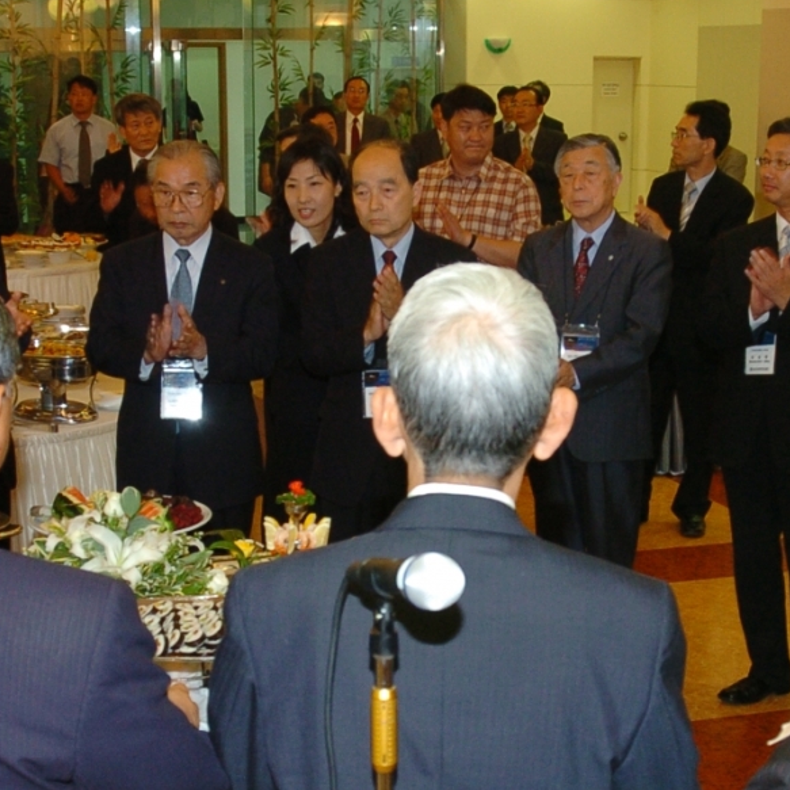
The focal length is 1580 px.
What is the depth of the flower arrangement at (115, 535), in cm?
285.2
